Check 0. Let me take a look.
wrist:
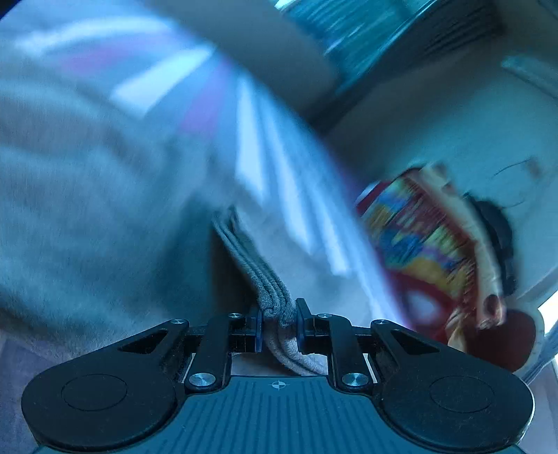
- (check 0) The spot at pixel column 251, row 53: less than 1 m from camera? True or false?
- false
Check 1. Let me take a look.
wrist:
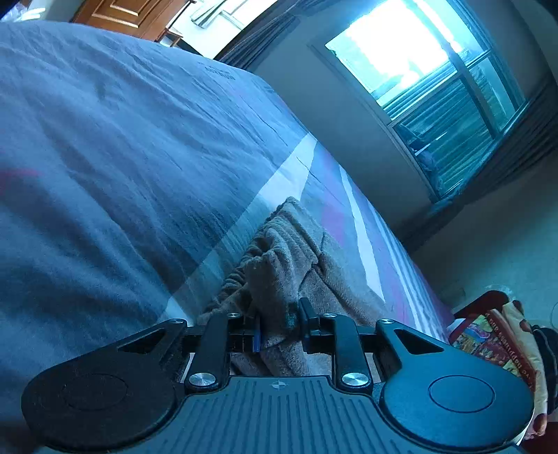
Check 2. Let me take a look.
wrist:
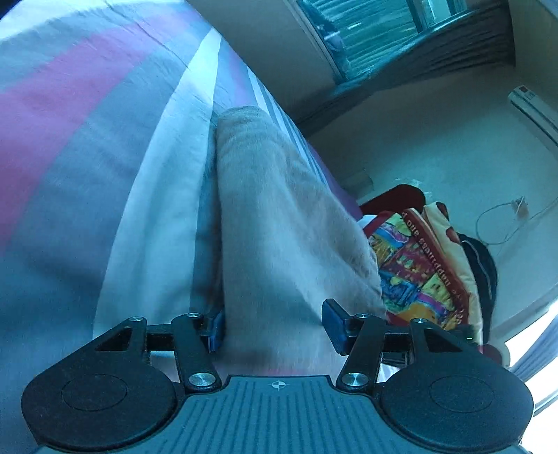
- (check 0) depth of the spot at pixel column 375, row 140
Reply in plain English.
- Its depth is about 1.87 m.
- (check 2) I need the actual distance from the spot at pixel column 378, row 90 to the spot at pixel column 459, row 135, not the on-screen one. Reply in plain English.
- It comes to 0.68 m.
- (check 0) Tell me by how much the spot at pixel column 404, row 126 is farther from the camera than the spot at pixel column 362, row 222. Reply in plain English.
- The spot at pixel column 404, row 126 is farther by 0.82 m.
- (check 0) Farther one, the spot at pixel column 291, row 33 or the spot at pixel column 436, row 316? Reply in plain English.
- the spot at pixel column 291, row 33
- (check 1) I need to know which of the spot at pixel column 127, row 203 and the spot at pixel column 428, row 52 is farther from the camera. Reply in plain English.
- That would be the spot at pixel column 428, row 52.
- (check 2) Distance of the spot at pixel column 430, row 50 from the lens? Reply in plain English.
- 1.26 m or so.
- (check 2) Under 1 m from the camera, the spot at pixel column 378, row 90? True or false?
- false
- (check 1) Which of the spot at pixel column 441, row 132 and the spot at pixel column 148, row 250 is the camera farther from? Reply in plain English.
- That would be the spot at pixel column 441, row 132.
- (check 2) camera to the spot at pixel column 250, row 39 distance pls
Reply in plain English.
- Roughly 1.13 m from the viewpoint.
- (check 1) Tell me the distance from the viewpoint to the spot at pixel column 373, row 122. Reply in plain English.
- 1.54 m, roughly.
